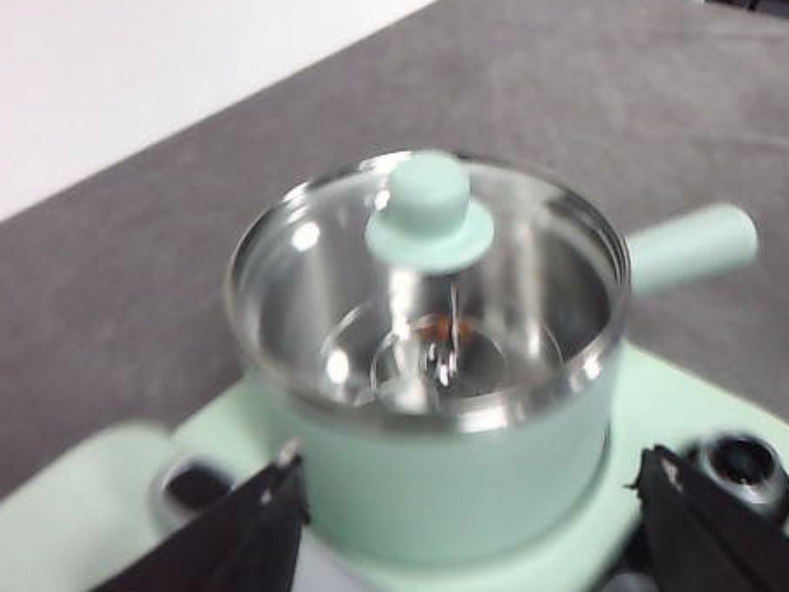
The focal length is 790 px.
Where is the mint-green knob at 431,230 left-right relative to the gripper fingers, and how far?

Left: 1.6 cm.

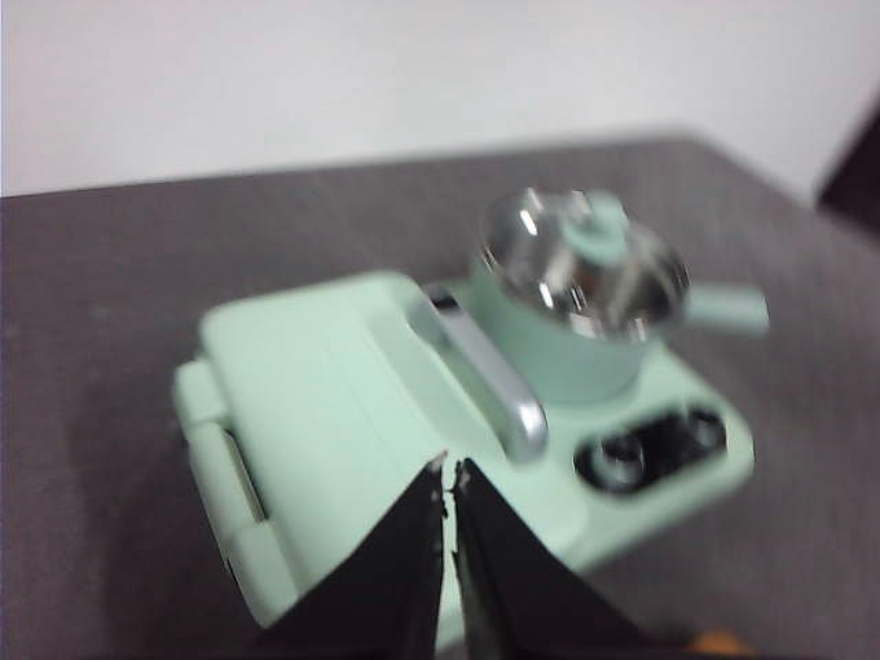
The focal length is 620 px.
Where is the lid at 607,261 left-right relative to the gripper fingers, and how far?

Right: 10.8 cm.

